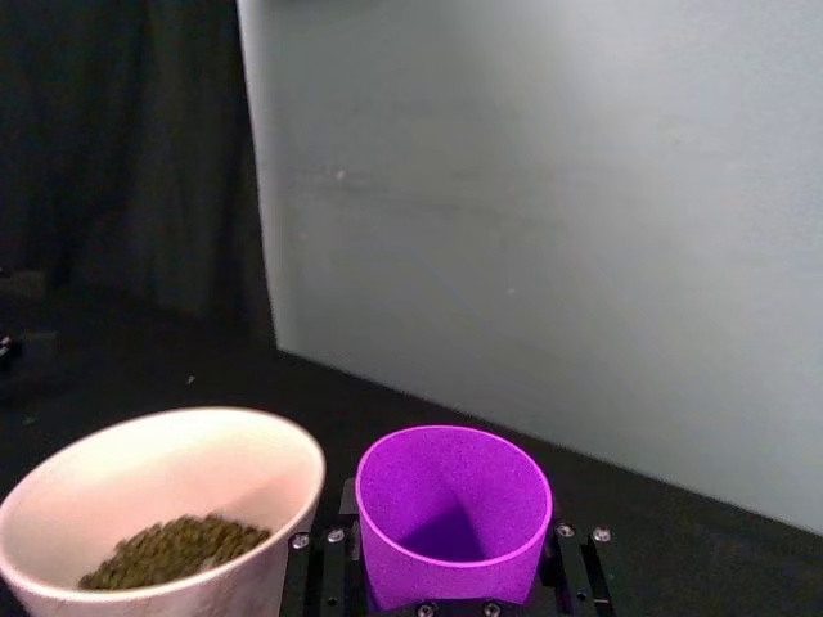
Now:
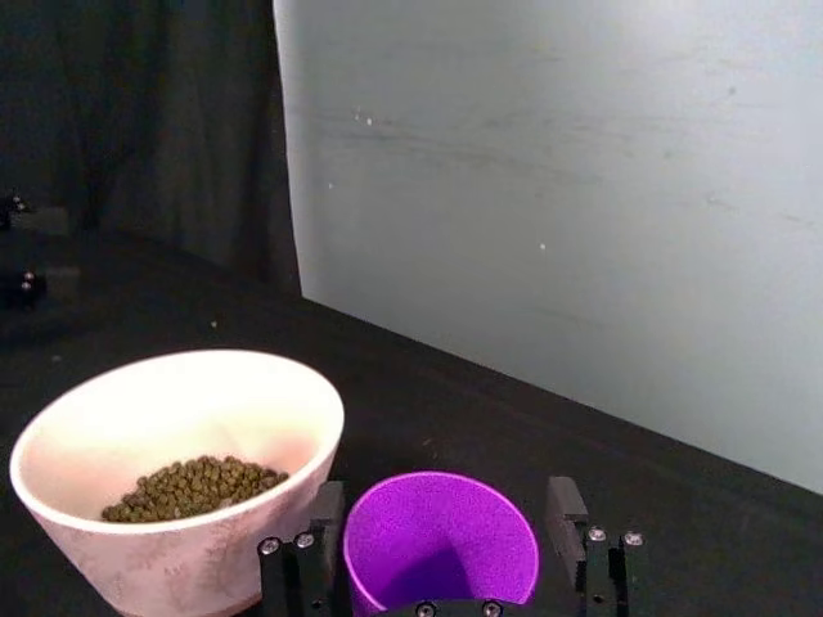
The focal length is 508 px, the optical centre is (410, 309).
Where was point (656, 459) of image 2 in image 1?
[630, 496]
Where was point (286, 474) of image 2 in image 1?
[267, 530]
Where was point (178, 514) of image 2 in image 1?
[159, 578]
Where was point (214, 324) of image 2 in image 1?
[190, 380]
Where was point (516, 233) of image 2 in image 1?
[486, 277]
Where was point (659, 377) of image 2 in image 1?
[631, 412]
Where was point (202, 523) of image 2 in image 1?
[188, 586]
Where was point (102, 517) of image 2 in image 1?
[81, 586]
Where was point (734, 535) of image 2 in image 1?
[708, 568]
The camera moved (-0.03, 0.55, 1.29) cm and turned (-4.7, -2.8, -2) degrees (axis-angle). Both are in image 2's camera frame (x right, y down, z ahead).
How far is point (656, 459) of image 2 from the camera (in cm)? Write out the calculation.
Same point in image 1: (630, 496)
Lens distortion: small
Without the rotation = (630, 496) rotated by (4.7, 2.8, 2) degrees = (648, 461)
Parallax in x = 648 - 656 = -8 px, too small to triangulate
Depth ≈ 34.2 cm
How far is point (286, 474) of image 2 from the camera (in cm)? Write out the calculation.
Same point in image 1: (267, 530)
Lens distortion: small
Without the rotation = (267, 530) rotated by (4.7, 2.8, 2) degrees = (291, 475)
Parallax in x = 291 - 286 = 5 px, too small to triangulate
Depth ≈ 28.2 cm
